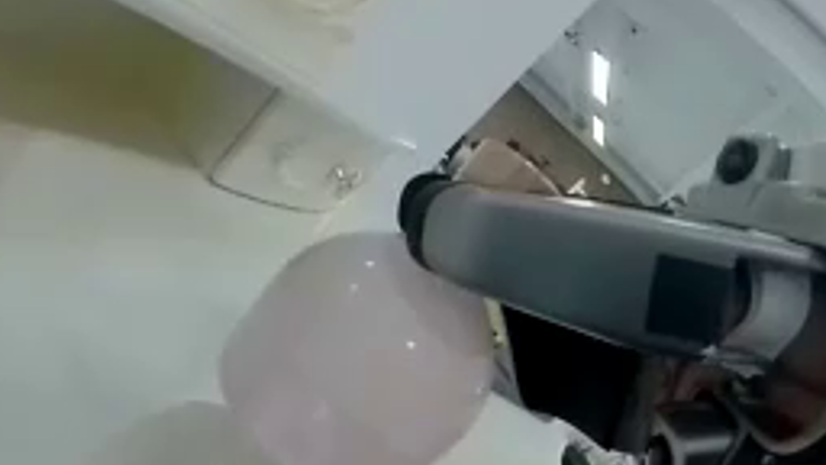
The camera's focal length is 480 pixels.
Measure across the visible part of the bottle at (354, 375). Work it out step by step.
Physical size ≈ 6.4 cm
Opposite edges: (260, 298), (448, 452)
Apparent size = √((448 - 260)² + (452 - 298)²) = 243 px
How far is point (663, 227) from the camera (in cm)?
9.9
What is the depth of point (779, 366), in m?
0.11
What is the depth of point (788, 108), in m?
2.23
